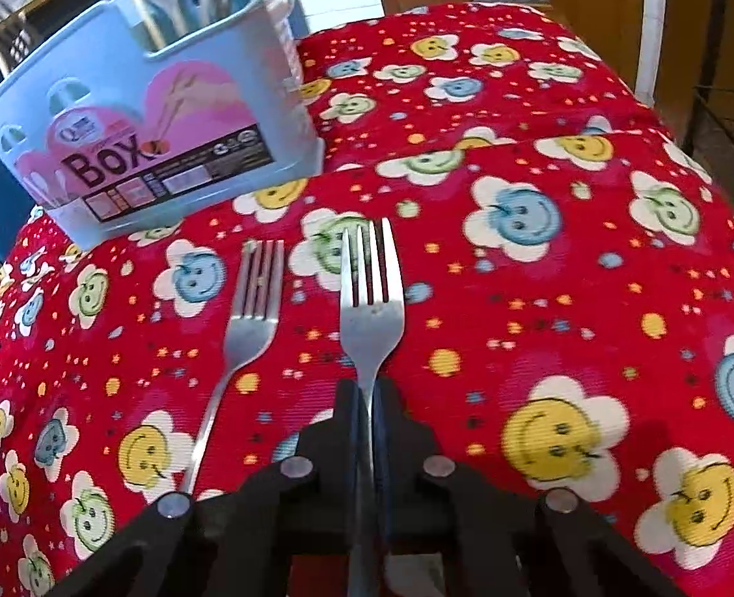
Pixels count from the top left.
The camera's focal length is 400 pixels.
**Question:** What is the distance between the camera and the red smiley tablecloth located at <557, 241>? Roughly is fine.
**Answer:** About 14cm from the camera.

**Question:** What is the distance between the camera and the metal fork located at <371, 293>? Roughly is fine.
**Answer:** About 15cm from the camera.

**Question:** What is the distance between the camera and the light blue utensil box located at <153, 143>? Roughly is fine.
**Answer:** About 16cm from the camera.

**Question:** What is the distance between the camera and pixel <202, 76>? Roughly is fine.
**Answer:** About 14cm from the camera.

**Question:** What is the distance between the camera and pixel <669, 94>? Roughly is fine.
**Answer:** About 80cm from the camera.

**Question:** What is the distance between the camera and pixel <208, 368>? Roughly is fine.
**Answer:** About 15cm from the camera.

